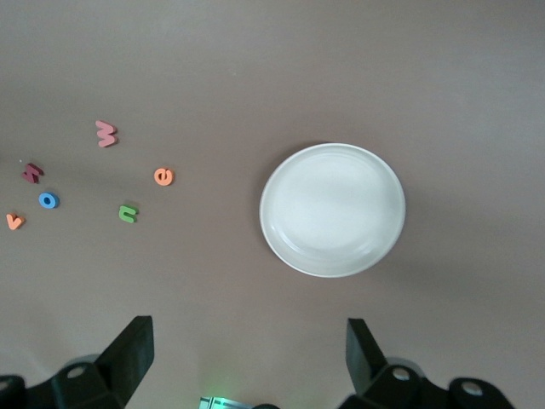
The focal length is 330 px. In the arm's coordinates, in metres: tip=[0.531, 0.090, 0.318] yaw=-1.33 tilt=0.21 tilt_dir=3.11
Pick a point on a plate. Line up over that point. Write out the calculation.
Plate: pixel (332, 206)
Going straight down, the gripper lands at: (276, 181)
Error right in the picture ≈ 0.079 m
Error up in the picture ≈ -0.041 m
Picture right, in the arm's axes = (cos(yaw), sin(yaw)) = (cos(-1.33), sin(-1.33)) = (0.238, -0.971)
Picture up, in the arm's axes = (-sin(yaw), cos(yaw)) = (0.971, 0.238)
Move = error right × picture right + error up × picture up = 0.079 × (0.238, -0.971) + (-0.041) × (0.971, 0.238) = (-0.021, -0.086) m
New position = tip + move = (0.531, 0.090) + (-0.021, -0.086) = (0.510, 0.004) m
Distance to move = √((-0.021)² + (-0.086)²) = 0.089 m
Lined up already (within 0.02 m)? 0.089 ≥ 0.02, so no
